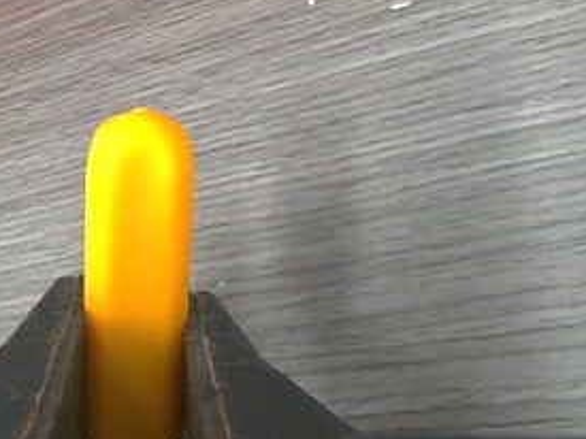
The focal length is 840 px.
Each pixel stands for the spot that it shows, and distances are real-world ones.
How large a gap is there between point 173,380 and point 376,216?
75 millimetres

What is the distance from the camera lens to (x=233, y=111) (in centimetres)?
20.1

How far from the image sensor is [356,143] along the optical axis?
0.188 metres

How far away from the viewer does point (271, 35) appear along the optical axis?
0.662ft

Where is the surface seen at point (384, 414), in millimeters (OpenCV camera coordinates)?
(18, 39, 172)

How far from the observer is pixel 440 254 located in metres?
0.176

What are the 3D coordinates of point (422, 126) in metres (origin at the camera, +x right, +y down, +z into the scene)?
(0.027, -0.020, 0.183)

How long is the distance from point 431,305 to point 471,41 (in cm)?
5.6

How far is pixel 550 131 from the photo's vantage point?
17.3cm

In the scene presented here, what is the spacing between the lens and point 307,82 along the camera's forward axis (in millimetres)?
196

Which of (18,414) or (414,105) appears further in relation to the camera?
(414,105)

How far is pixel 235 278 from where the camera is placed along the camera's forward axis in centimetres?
19.1

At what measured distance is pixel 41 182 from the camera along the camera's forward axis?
219mm

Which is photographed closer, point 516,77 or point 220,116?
point 516,77

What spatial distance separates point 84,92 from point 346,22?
0.240 feet

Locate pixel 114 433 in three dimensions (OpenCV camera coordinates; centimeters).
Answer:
(-2.6, 3.1, 11.9)

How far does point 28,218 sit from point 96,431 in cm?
11.1

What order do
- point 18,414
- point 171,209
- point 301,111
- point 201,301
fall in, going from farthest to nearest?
point 301,111 → point 201,301 → point 171,209 → point 18,414

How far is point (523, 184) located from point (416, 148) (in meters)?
0.023

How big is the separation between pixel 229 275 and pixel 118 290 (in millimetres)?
78

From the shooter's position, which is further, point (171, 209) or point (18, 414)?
point (171, 209)

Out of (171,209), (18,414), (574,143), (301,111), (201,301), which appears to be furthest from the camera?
(301,111)

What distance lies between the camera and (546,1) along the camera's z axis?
18.0 centimetres
